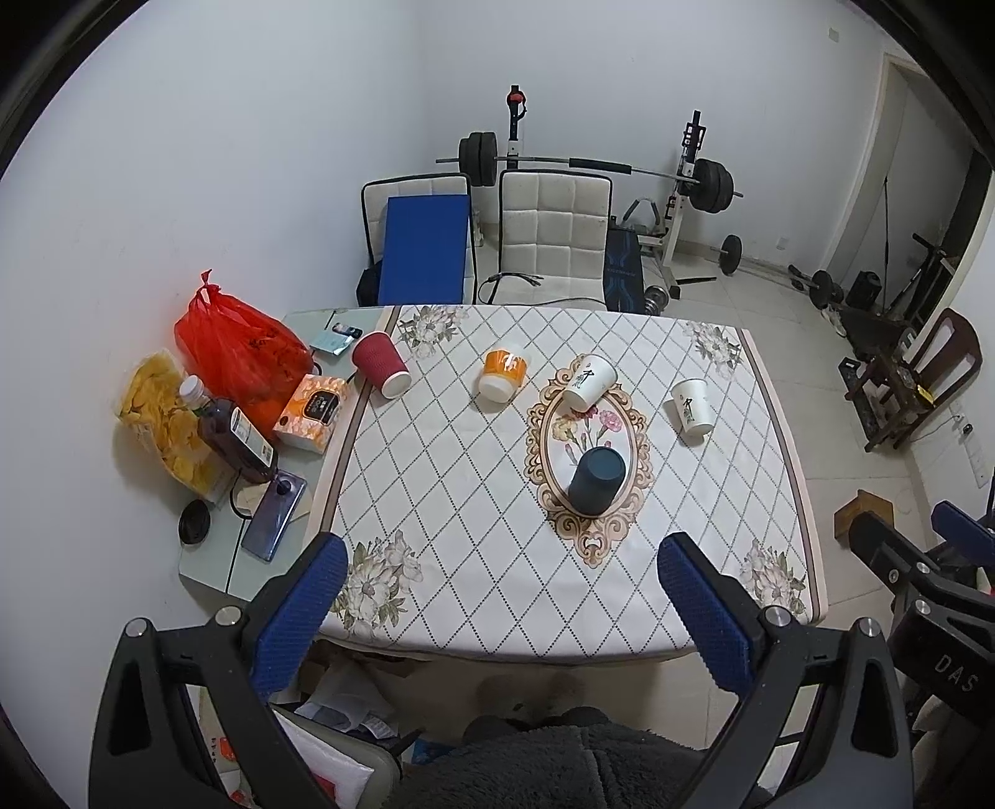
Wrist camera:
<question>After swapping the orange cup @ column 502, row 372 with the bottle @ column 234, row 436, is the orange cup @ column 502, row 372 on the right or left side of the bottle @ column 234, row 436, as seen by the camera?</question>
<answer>left</answer>
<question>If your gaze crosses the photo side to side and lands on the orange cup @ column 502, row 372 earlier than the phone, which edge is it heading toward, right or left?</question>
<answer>left</answer>
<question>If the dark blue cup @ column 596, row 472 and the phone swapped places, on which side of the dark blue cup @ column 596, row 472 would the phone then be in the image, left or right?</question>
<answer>right</answer>
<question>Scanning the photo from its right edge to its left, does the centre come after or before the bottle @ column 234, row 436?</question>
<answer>before</answer>
